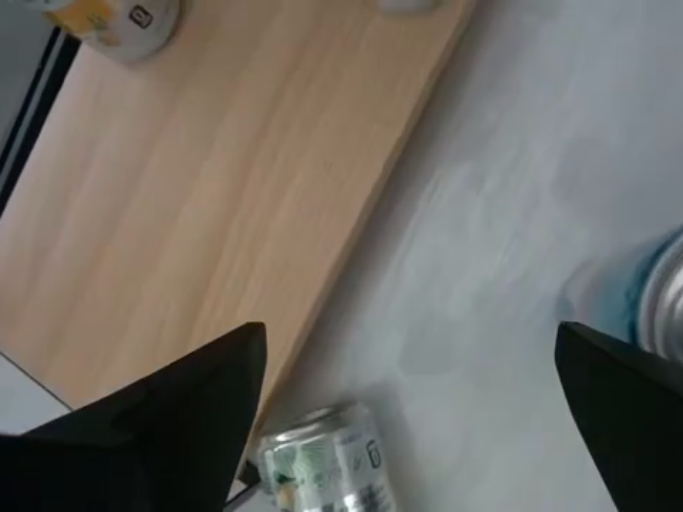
- Less than 20 inches between the lens and the spot at pixel <137, 152>?
- Yes
- Roughly how far is the spot at pixel <343, 354> from the spot at pixel <47, 478> in the actual scene?
- 8.0 inches
- distance camera the spot at pixel <192, 337>
- 8.8 inches
